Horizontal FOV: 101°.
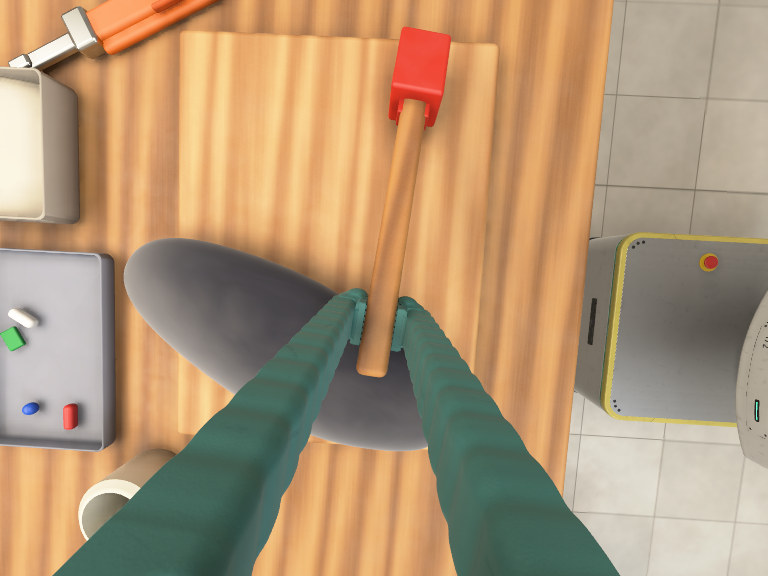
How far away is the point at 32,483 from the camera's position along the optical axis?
0.44 meters

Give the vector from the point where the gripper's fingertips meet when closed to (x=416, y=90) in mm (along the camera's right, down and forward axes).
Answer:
(36, -220, 3)

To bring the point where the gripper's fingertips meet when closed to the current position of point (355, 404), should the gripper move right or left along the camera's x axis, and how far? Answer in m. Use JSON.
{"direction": "left", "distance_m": 0.025}

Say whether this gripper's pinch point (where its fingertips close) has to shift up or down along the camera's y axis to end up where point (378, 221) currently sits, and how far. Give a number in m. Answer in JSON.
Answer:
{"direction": "up", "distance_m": 0.109}

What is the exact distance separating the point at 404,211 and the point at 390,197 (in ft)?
0.06

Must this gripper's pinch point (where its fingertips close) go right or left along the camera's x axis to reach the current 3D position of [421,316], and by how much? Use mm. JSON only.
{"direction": "right", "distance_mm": 36}

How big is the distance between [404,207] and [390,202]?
14mm

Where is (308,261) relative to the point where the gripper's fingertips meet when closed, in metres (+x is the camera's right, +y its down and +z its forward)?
(-0.088, -0.061, 0.084)

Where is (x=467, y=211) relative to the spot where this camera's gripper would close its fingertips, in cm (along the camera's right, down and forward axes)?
(10.5, -12.1, 7.6)

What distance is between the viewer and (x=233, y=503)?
6.1 cm

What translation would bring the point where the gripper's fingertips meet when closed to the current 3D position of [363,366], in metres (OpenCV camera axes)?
(-0.012, 0.035, -0.046)

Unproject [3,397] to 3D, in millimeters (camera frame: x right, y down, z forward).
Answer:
(-519, 149, 429)

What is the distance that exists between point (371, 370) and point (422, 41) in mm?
323

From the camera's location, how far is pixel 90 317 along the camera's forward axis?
1.372ft

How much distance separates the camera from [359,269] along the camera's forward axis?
1.264ft

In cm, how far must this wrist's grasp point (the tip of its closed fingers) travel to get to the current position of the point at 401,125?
18.9

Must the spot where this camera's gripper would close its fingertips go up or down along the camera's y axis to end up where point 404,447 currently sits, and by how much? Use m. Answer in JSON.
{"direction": "down", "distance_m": 0.155}

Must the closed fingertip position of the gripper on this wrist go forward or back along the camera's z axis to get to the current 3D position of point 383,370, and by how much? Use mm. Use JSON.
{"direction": "back", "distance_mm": 45}

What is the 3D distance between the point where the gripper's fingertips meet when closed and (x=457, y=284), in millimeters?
130

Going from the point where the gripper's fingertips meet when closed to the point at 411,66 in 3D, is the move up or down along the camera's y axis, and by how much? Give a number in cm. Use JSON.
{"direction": "up", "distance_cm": 24.5}
